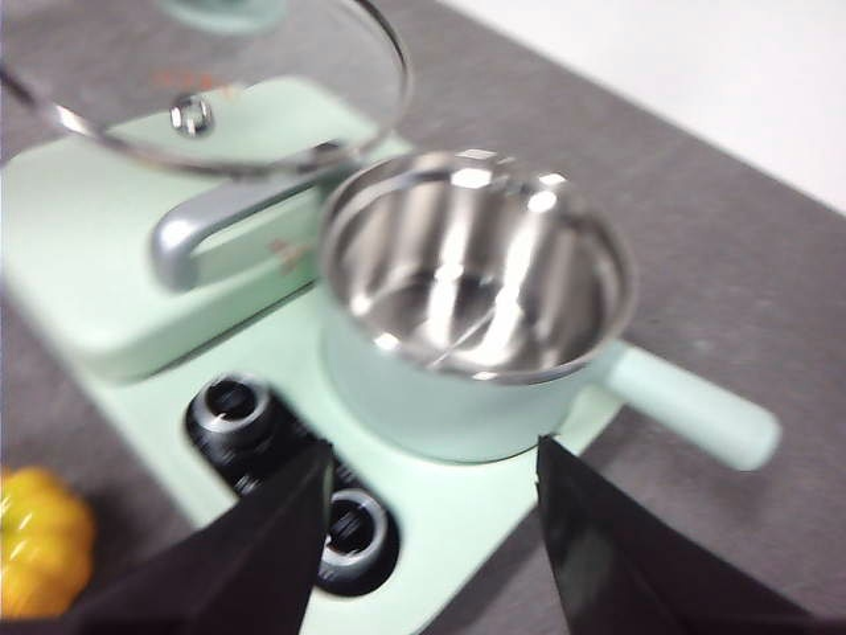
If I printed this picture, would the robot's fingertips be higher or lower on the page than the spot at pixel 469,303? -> Lower.
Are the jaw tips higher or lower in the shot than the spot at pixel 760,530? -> Higher.
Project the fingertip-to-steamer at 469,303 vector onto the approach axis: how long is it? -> Around 23.9 cm.
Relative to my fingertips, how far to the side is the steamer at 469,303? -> 2.2 cm right.
